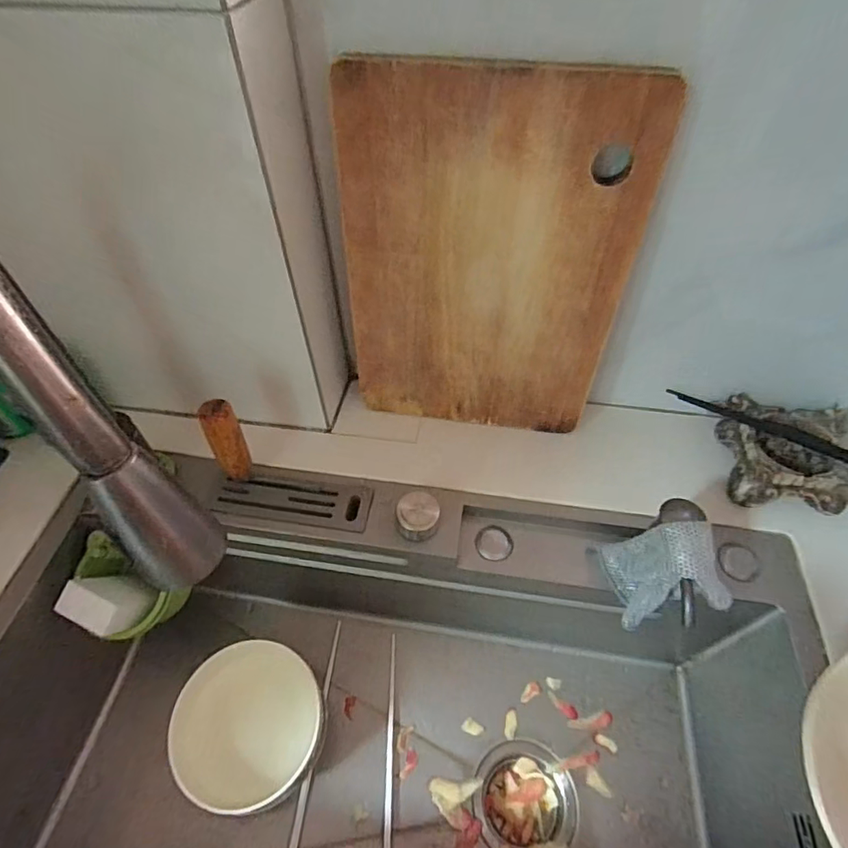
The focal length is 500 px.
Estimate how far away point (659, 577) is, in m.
0.42
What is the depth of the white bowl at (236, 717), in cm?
53.9
